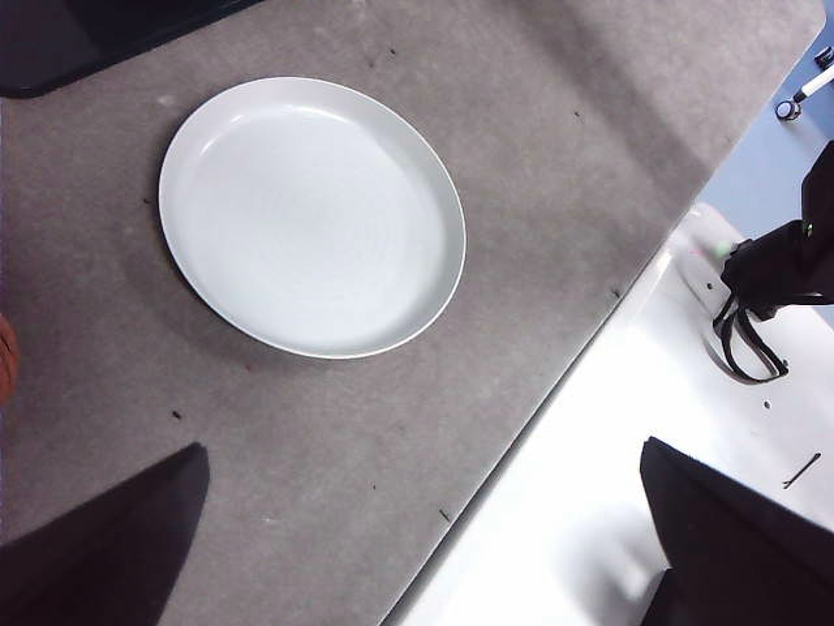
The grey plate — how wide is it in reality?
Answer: I'd put it at 0.188 metres.
